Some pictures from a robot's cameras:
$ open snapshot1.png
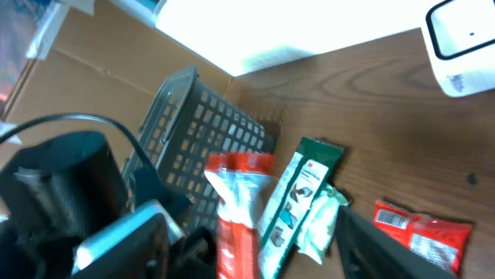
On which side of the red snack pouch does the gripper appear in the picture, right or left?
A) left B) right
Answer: A)
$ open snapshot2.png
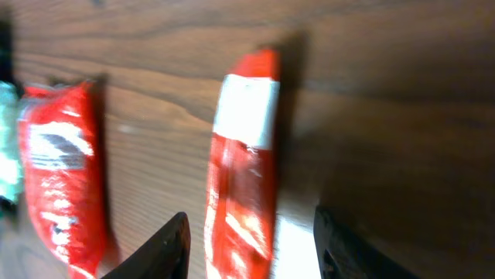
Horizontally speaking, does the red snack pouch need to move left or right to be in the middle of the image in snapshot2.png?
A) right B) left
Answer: A)
